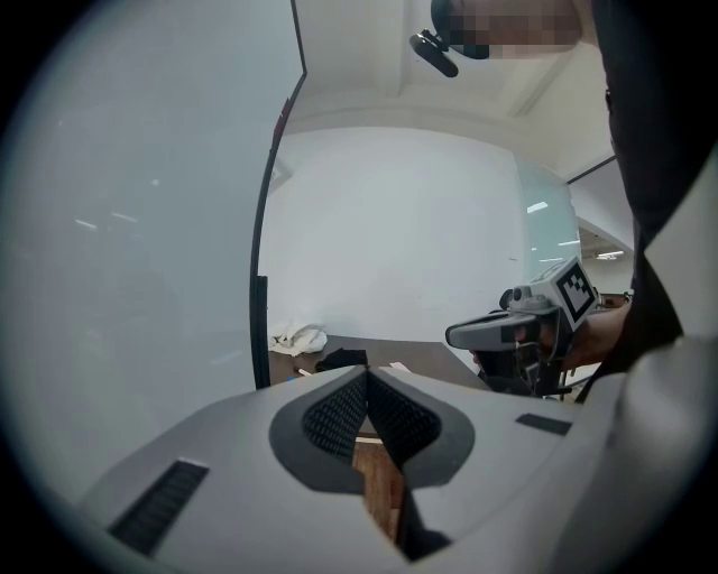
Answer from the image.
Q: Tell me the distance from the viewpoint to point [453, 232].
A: 1.148 metres
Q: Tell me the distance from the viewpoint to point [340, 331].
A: 1.199 metres
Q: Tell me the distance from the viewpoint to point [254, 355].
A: 0.267 metres
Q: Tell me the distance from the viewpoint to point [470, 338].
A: 0.159 metres
